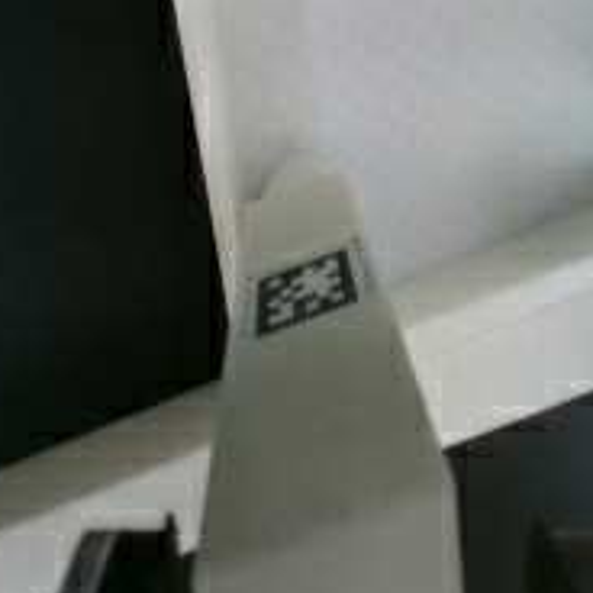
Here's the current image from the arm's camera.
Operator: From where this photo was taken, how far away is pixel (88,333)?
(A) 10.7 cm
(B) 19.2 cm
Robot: B
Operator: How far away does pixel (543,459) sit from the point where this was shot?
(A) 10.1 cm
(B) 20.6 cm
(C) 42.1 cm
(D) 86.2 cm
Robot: B
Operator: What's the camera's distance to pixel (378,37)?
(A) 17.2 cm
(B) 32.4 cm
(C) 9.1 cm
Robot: A
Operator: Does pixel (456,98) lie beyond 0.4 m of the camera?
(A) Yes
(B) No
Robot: B
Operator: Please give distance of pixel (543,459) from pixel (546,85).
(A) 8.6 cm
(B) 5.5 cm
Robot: A
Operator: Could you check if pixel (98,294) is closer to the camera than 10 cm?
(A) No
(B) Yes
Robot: A
